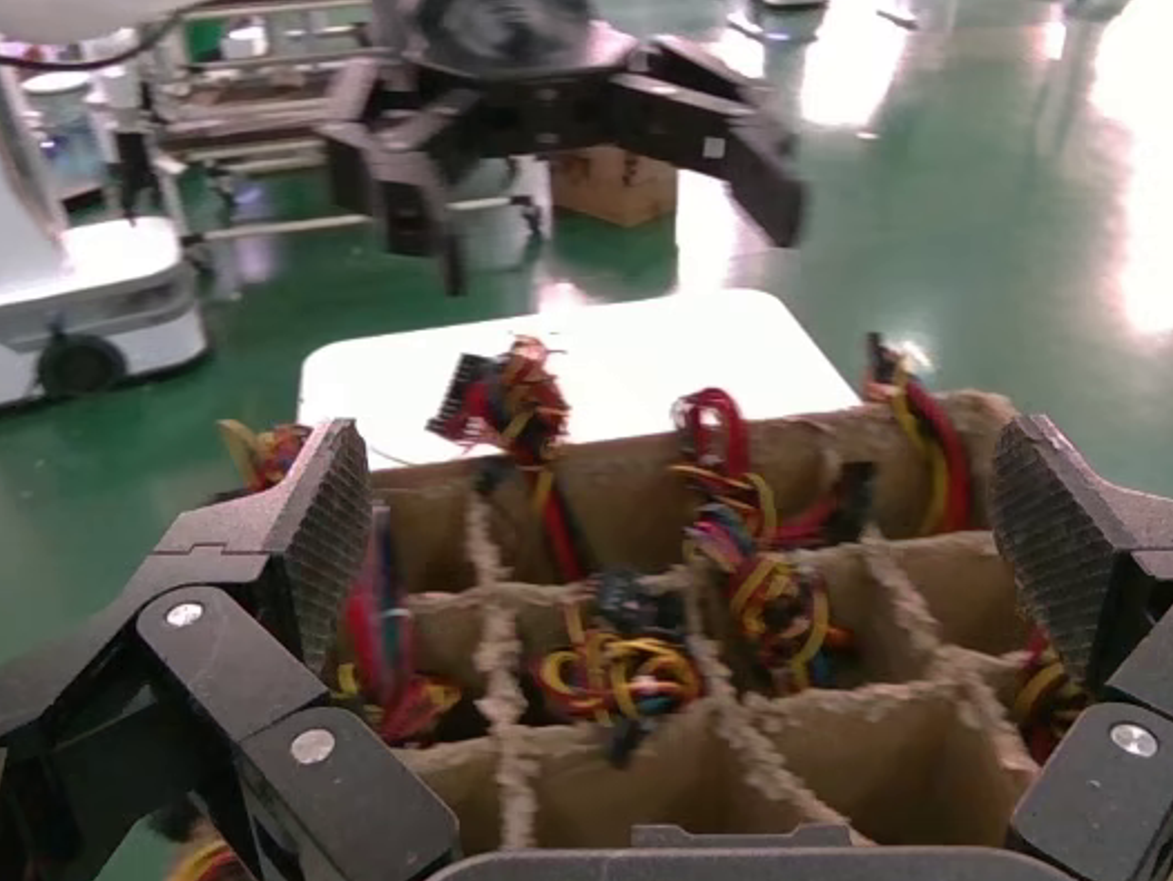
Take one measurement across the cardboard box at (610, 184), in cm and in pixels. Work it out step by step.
Real span: about 42.7 cm
Opposite edges: (552, 168), (674, 202)
Span in pixels = sqrt((674 - 552)^2 + (202 - 168)^2) = 127 px
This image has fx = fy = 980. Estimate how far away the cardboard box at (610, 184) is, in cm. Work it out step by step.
Distance from the camera = focal length * real span / span in pixels = 980 * 42.7 / 127 = 329.5 cm
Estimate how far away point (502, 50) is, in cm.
33.5
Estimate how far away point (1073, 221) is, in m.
3.258
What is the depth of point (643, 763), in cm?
38.5
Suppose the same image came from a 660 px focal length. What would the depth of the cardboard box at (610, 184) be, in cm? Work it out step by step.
Distance from the camera = focal length * real span / span in pixels = 660 * 42.7 / 127 = 221.9 cm
